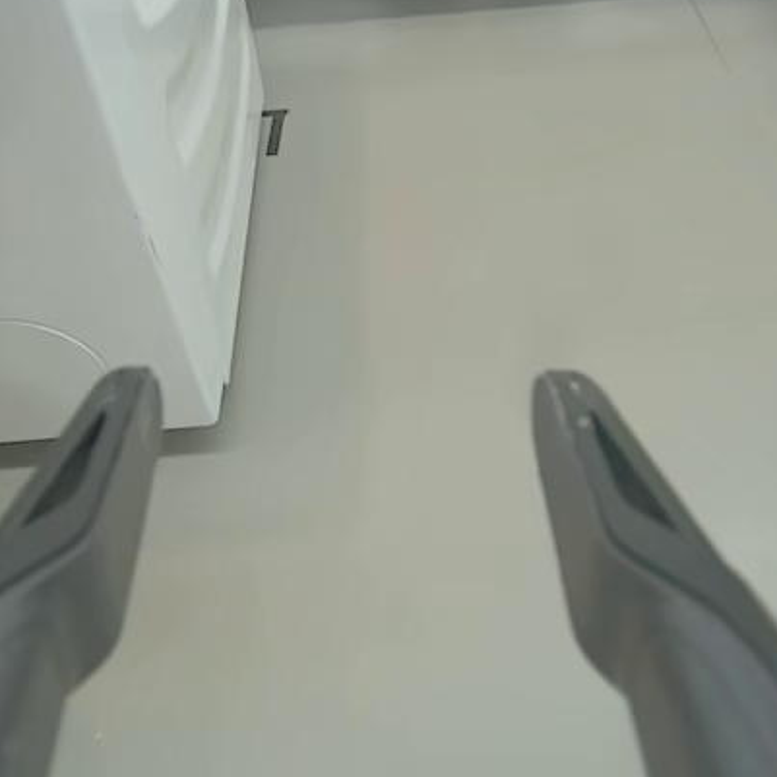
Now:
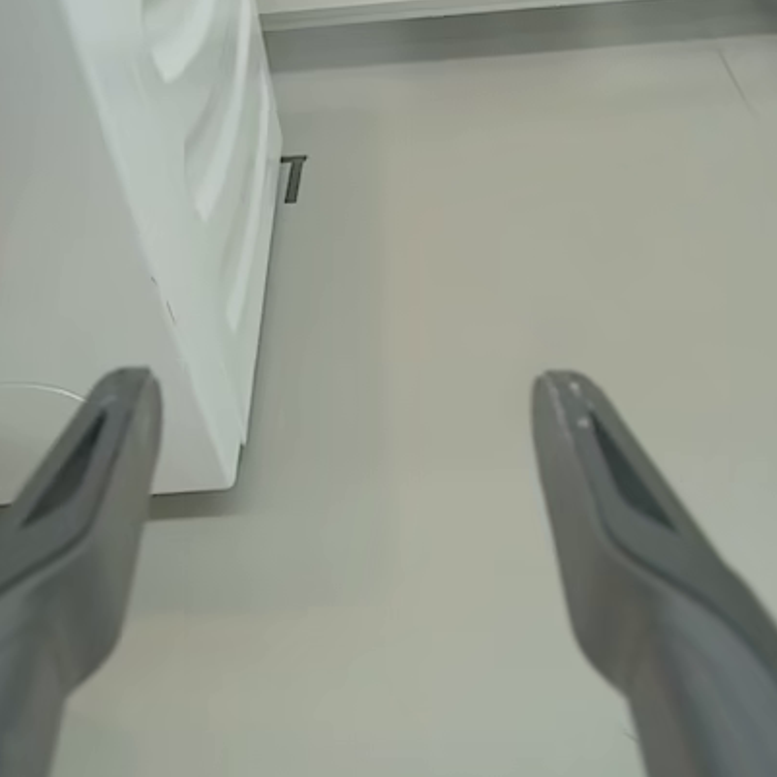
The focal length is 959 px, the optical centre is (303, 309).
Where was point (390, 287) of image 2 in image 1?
[369, 235]
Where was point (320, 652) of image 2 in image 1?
[300, 576]
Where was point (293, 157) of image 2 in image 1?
[274, 111]
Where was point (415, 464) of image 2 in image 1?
[392, 401]
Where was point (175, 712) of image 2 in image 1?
[161, 634]
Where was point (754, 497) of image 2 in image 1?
[717, 428]
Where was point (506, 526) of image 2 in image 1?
[479, 458]
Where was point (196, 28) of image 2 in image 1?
out of view
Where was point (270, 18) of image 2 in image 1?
out of view
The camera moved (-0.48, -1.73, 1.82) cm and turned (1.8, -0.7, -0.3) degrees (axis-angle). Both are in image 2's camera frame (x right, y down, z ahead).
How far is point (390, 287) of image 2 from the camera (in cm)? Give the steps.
In image 1: (369, 235)
Lens distortion: small
With the camera's turn undone = (369, 235) rotated by (-1.8, 0.7, 0.3) degrees = (381, 266)
Disparity in y = 266 - 287 = -21 px
Pixels from centre = 266 - 309 = -43 px
Depth = (focal length · move down - pixels from centre · move ahead) / disparity = (959 · (-1.73) - (-43) · 1.82) / (-21) = (-1659.07 - (-78.26)) / (-21) = -1580.81 / (-21) = 75.3 cm
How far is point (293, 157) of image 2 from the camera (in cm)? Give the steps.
In image 1: (274, 111)
Lens distortion: small
With the camera's turn undone = (274, 111) rotated by (-1.8, 0.7, 0.3) degrees = (287, 142)
Disparity in y = 142 - 157 = -15 px
Pixels from centre = 142 - 309 = -167 px
Depth = (focal length · move down - pixels from centre · move ahead) / disparity = (959 · (-1.73) - (-167) · 1.82) / (-15) = (-1659.07 - (-303.94)) / (-15) = -1355.13 / (-15) = 90.3 cm
